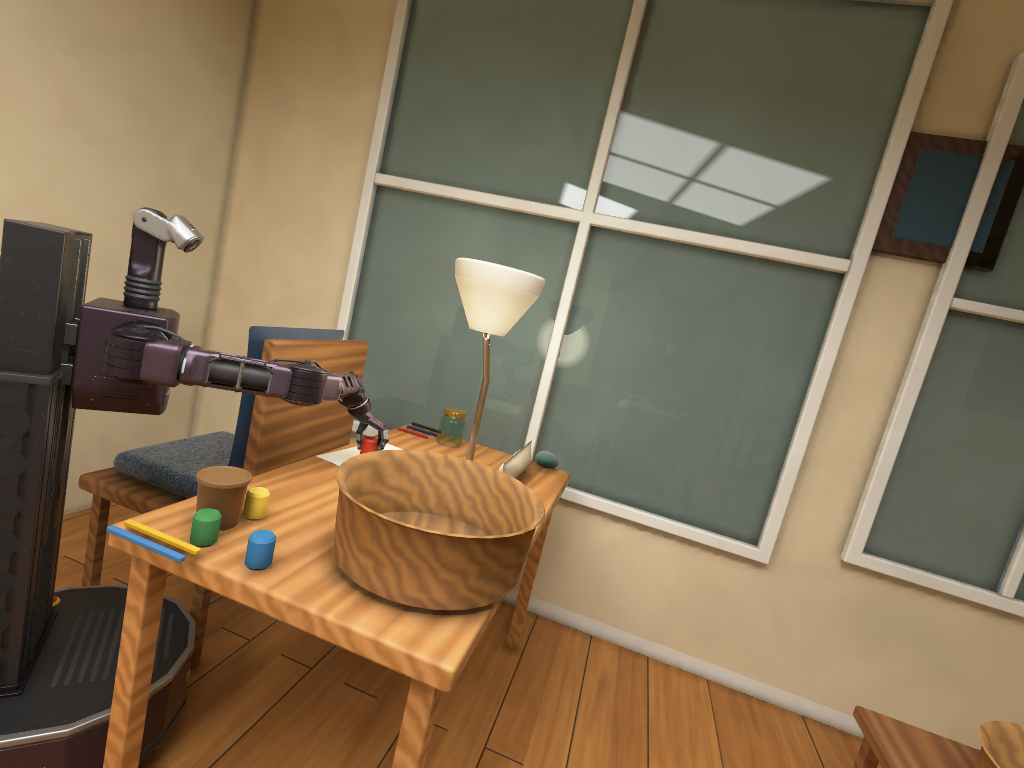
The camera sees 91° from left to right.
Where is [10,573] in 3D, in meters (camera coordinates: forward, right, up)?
(1.006, -0.996, -0.376)

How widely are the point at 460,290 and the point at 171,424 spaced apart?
6.445ft

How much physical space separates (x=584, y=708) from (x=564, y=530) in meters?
0.646

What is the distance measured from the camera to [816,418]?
73.94 inches

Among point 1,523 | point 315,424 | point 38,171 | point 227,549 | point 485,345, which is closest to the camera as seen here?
point 227,549

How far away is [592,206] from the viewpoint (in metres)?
1.980

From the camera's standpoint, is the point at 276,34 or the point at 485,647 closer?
the point at 485,647

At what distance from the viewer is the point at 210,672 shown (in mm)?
1521

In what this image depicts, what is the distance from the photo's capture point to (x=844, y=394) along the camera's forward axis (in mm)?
1848

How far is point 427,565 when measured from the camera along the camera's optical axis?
83.8 cm

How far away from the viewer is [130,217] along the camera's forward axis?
205.9 cm

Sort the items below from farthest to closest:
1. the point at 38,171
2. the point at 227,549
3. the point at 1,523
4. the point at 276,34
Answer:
the point at 276,34
the point at 38,171
the point at 1,523
the point at 227,549

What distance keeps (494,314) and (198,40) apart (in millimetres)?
1960

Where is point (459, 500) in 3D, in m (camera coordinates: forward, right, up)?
(1.217, -0.126, -0.280)

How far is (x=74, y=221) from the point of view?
73.71 inches

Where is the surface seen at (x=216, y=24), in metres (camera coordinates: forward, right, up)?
(2.190, -1.278, 1.554)

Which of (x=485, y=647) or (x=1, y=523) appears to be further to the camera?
(x=485, y=647)

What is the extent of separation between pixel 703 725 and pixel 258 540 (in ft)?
5.651

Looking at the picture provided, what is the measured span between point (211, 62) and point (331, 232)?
2.832 feet

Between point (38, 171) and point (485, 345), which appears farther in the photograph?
point (38, 171)

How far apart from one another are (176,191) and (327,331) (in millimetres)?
1181

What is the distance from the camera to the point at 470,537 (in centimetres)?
82.9

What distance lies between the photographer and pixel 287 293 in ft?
7.939
